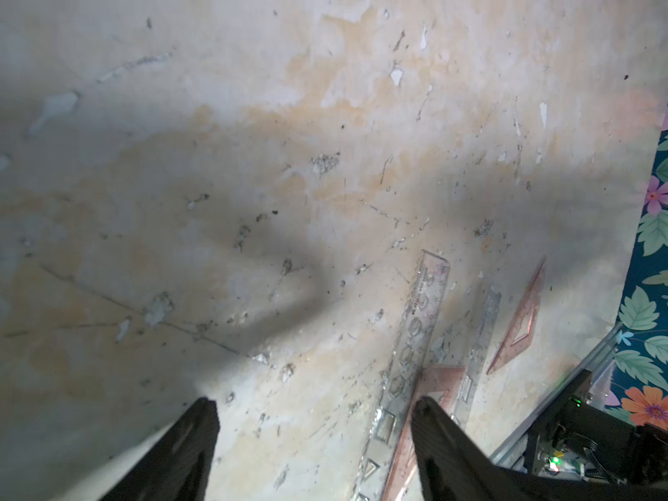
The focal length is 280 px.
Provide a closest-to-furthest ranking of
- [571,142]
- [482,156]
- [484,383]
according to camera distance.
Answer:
1. [482,156]
2. [484,383]
3. [571,142]

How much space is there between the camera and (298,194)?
11.0 cm

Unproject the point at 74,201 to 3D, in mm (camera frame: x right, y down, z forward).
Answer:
(-70, -12, 71)

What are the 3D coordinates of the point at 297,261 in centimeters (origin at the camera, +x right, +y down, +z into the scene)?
(-1.6, 0.5, 11.5)

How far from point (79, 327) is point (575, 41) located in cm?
36.2

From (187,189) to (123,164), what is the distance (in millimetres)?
17

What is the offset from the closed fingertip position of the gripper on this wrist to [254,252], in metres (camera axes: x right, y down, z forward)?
(-0.025, -0.050, 0.008)

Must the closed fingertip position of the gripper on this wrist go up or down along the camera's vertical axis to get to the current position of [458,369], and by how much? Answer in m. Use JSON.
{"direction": "down", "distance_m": 0.033}

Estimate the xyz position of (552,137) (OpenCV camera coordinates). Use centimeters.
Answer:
(18.2, -8.9, 24.5)

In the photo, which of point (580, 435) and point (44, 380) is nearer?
point (44, 380)

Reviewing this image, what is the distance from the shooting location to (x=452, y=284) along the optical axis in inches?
7.49

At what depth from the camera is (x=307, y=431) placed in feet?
0.44

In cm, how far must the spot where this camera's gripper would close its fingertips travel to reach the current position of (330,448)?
7.0

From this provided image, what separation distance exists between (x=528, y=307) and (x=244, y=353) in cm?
28.3

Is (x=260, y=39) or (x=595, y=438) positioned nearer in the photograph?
(x=260, y=39)

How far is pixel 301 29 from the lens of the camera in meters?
0.10

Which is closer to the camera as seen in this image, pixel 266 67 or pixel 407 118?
pixel 266 67

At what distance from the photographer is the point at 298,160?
108 millimetres

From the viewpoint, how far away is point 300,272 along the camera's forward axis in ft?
0.38

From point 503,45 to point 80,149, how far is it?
221 millimetres

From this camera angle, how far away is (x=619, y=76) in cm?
31.9

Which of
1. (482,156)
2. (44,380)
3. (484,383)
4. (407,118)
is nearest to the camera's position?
(44,380)

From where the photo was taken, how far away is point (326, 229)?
0.12m

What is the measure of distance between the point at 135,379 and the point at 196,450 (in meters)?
0.03

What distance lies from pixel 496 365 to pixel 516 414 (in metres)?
0.10

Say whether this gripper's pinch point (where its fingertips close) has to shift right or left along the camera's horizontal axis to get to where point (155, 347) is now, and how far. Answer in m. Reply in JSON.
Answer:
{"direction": "left", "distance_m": 0.053}

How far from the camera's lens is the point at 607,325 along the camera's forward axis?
0.53 meters
